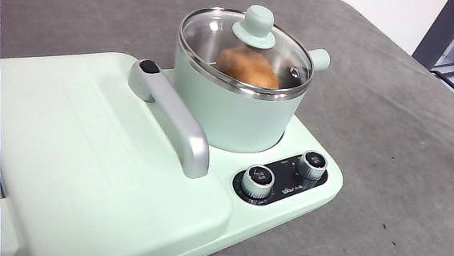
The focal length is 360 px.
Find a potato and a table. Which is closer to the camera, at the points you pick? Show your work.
Potato: pixel (247, 67), depth: about 40.0 cm
Table: pixel (416, 199), depth: about 57.2 cm
Compare the depths: 40.0 < 57.2
Closer to the camera: potato
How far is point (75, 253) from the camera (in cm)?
26.3
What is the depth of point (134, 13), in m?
0.649
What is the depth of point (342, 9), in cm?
100.0
